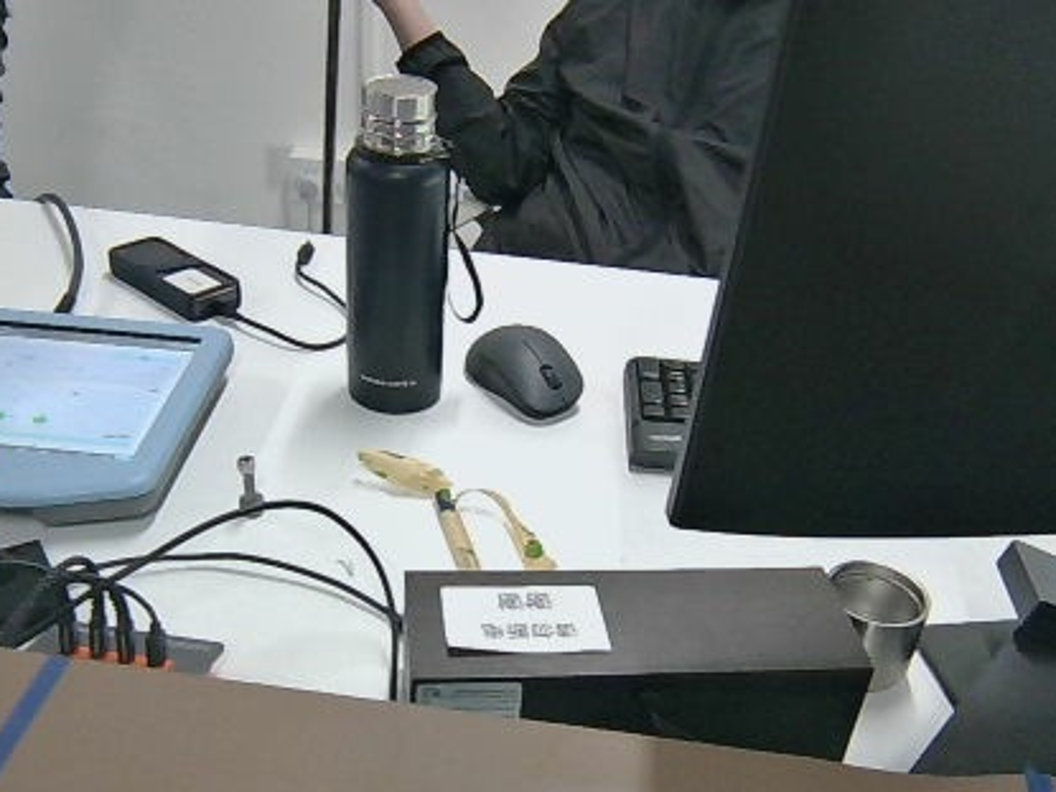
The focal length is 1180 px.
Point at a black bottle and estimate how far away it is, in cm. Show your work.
Location: (395, 171)
Edge pixels: (398, 77), (398, 411)
Size in pixels = 411 − 77 = 334 px
Real size ≈ 22.7 cm
Depth = focal length × real size / size in pixels = 1180 × 22.7 / 334 = 80.2 cm
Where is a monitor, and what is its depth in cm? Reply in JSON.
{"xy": [1024, 248], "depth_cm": 45.5}
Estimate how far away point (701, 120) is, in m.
1.290
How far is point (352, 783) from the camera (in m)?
0.445
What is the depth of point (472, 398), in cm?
88.1
